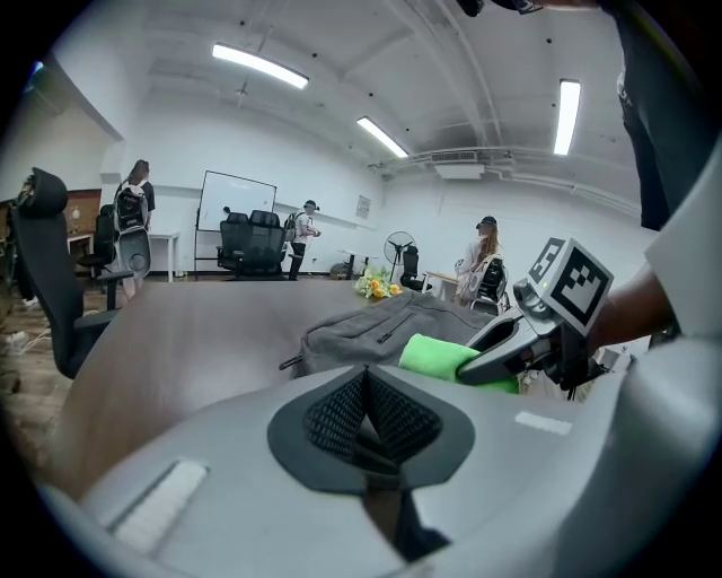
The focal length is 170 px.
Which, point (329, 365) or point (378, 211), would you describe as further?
point (378, 211)

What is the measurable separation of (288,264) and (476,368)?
3.669 metres

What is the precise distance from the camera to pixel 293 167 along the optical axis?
9.025 feet

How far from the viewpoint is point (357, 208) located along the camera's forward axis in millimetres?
4029

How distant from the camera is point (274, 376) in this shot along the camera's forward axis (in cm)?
21.1

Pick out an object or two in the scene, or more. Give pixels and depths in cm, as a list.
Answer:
- backpack [384,329]: 33.5 cm
- cloth [445,358]: 18.2 cm

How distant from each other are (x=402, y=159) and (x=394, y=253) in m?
2.137

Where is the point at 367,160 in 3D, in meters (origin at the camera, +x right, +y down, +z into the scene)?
(0.139, -3.028, 3.634)

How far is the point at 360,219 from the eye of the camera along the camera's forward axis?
4205 mm

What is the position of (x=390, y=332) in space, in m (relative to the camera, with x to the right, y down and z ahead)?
(0.058, 0.094, 0.326)

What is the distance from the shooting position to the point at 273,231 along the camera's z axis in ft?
5.626

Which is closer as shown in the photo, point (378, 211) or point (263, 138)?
point (263, 138)

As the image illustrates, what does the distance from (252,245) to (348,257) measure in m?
2.898

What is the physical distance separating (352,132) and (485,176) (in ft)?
9.348

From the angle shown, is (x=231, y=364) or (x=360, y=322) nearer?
(x=231, y=364)

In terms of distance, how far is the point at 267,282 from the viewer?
598mm

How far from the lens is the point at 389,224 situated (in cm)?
435.8

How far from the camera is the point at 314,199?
3.253 m
